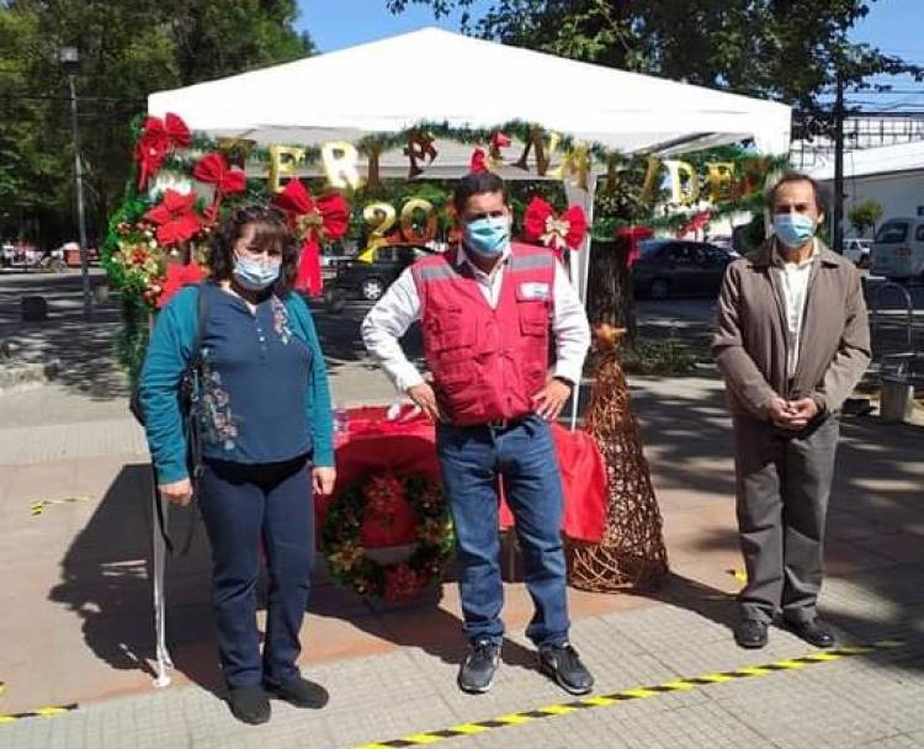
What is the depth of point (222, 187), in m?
4.15
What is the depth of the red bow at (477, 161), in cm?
487.9
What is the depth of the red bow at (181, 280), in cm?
407.0
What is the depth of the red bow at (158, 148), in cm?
420.7
